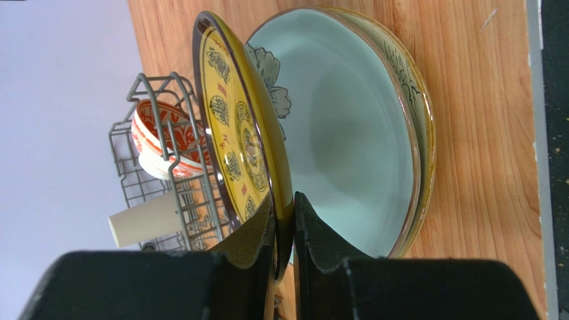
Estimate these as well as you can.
Along the viewing direction, how far away is the spot at pixel (344, 94), in cm? Roughly is fine. Digits only.

19

Quick one: depth of the spot at pixel (109, 89), in cm? Roughly is fine. Digits only.

63

The spot at pixel (534, 111) and the spot at pixel (246, 18): which one is nearer to the camera?

spot at pixel (534, 111)

The spot at pixel (418, 204) vs the spot at pixel (313, 203), which is nearer the lens?

spot at pixel (418, 204)

